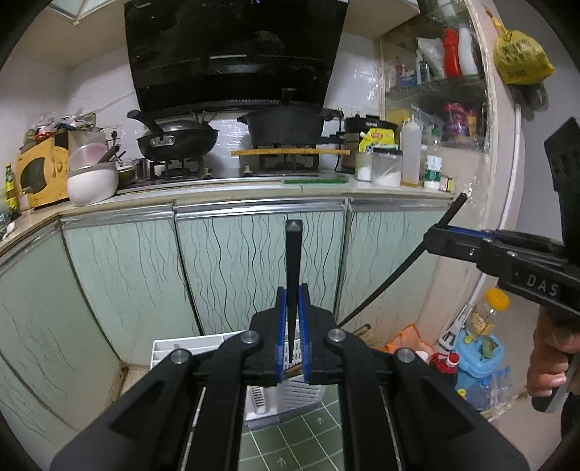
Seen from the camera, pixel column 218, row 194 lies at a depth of 0.514 m.
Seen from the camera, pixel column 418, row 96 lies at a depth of 0.741 m.
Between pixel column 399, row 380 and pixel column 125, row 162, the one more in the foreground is pixel column 399, row 380.
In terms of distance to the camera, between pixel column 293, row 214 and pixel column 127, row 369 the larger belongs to pixel column 127, row 369.
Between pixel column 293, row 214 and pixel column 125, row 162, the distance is 0.762 m.
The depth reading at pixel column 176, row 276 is 0.567 m.
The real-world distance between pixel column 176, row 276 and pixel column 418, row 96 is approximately 1.200 m.
